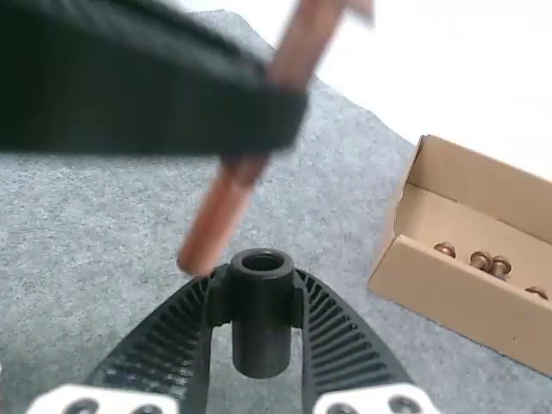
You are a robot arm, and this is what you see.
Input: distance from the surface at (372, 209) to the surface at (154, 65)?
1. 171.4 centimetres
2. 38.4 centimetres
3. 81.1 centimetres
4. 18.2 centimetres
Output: 2. 38.4 centimetres
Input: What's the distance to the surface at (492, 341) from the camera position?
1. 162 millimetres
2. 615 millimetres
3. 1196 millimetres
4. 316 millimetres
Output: 4. 316 millimetres
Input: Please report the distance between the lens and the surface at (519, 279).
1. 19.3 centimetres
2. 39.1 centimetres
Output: 2. 39.1 centimetres
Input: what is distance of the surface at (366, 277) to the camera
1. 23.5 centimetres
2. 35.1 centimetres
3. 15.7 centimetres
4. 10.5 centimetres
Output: 2. 35.1 centimetres
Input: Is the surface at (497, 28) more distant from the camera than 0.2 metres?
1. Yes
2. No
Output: 1. Yes
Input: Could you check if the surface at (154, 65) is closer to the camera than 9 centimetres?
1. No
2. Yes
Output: 2. Yes
